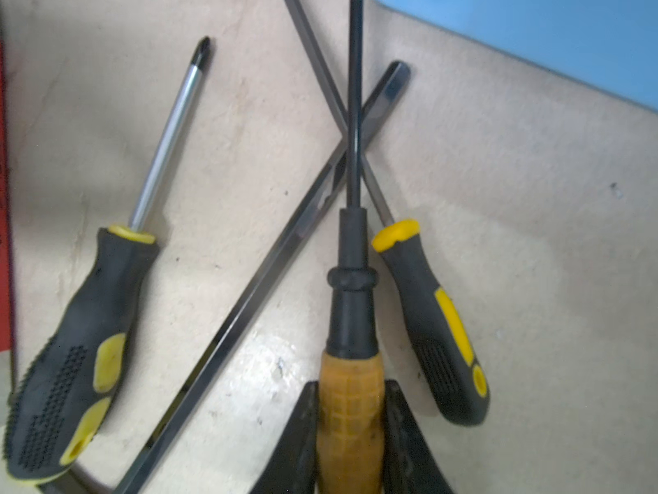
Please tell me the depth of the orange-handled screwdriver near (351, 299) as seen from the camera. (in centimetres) 8.0 centimetres
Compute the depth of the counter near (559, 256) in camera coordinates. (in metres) 0.087 metres
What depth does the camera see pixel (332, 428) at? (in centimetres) 7.5 centimetres
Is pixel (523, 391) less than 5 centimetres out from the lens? no
